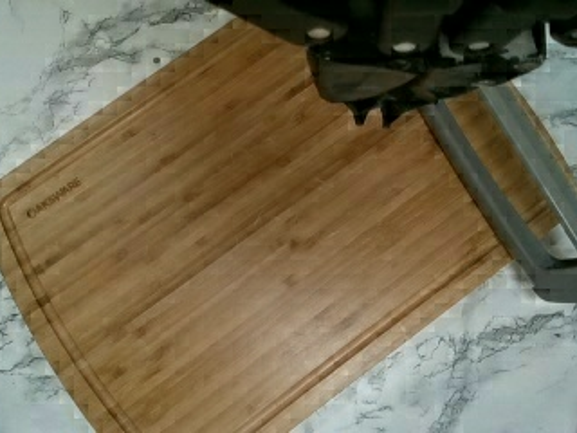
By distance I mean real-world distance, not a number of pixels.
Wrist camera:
point (x=325, y=405) ↔ point (x=267, y=186) distance = 0.175 m
estimated depth of point (x=439, y=183) = 0.445 m
real distance point (x=67, y=349) to the wooden cutting board @ (x=229, y=251) = 0.145 m
